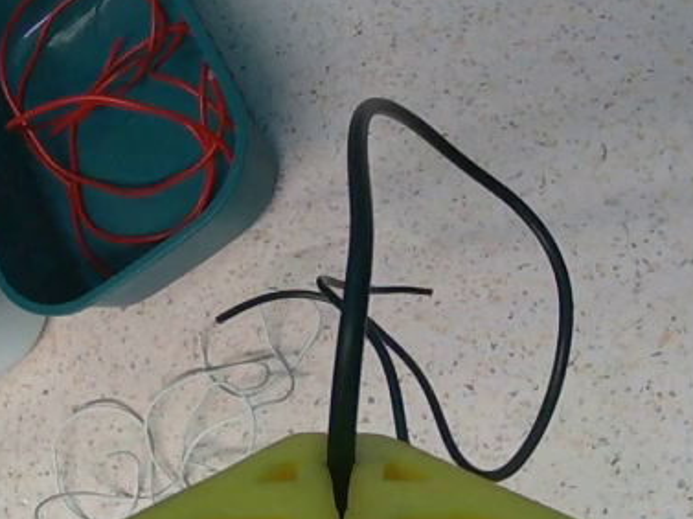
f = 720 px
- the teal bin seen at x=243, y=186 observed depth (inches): 14
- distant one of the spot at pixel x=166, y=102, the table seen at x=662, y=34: spot at pixel x=166, y=102
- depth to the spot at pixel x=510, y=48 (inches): 15
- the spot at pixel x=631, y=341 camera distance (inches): 13
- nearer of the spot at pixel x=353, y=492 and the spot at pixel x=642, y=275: spot at pixel x=353, y=492
